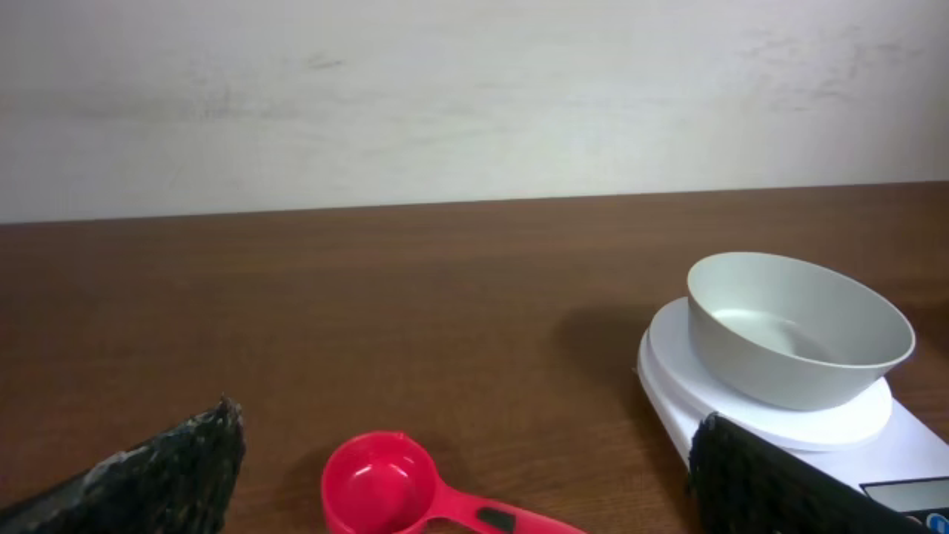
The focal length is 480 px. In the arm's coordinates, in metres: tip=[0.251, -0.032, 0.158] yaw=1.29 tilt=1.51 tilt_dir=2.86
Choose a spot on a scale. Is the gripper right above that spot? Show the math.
Scale: pixel (862, 439)
Going straight down, the gripper lands: below the image
Gap right in the image ≈ 0.223 m
Gap up in the image ≈ 0.123 m
Image right, in the arm's axes = (cos(yaw), sin(yaw)) = (cos(1.29), sin(1.29)) = (0.277, 0.961)
Image up, in the arm's axes = (-sin(yaw), cos(yaw)) = (-0.961, 0.277)
Move = gap right × image right + gap up × image up = 0.223 × (0.277, 0.961) + 0.123 × (-0.961, 0.277) = (-0.056, 0.248) m
Goal = tip + move = (0.251, -0.032) + (-0.056, 0.248) = (0.195, 0.216) m
Distance to move = √((-0.056)² + 0.248²) = 0.254 m
Lined up (within 0.02 m)? 0.254 ≥ 0.02, so no
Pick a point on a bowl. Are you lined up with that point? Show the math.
Bowl: pixel (798, 334)
Going straight down, the gripper lands: below the image
Gap right in the image ≈ 0.225 m
Gap up in the image ≈ 0.198 m
Image right, in the arm's axes = (cos(yaw), sin(yaw)) = (cos(1.29), sin(1.29)) = (0.277, 0.961)
Image up, in the arm's axes = (-sin(yaw), cos(yaw)) = (-0.961, 0.277)
Move = gap right × image right + gap up × image up = 0.225 × (0.277, 0.961) + 0.198 × (-0.961, 0.277) = (-0.128, 0.271) m
Goal = tip + move = (0.251, -0.032) + (-0.128, 0.271) = (0.123, 0.239) m
Distance to move = √((-0.128)² + 0.271²) = 0.300 m
Lined up (within 0.02 m)? 0.300 ≥ 0.02, so no
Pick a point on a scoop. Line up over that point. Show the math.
Scoop: pixel (387, 494)
Going straight down, the gripper lands: below the image
Gap right in the image ≈ -0.047 m
Gap up in the image ≈ 0.101 m
Image right, in the arm's axes = (cos(yaw), sin(yaw)) = (cos(1.29), sin(1.29)) = (0.277, 0.961)
Image up, in the arm's axes = (-sin(yaw), cos(yaw)) = (-0.961, 0.277)
Move = gap right × image right + gap up × image up = -0.047 × (0.277, 0.961) + 0.101 × (-0.961, 0.277) = (-0.110, -0.017) m
Goal = tip + move = (0.251, -0.032) + (-0.110, -0.017) = (0.141, -0.049) m
Distance to move = √((-0.110)² + (-0.017)²) = 0.111 m
Already lined up (within 0.02 m)? 0.111 ≥ 0.02, so no
